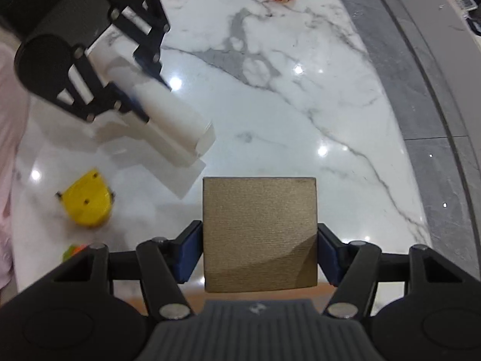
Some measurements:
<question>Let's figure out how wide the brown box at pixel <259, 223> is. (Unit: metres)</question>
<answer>Around 0.050 meters</answer>
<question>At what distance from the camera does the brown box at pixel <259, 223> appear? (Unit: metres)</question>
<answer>Around 0.124 meters</answer>
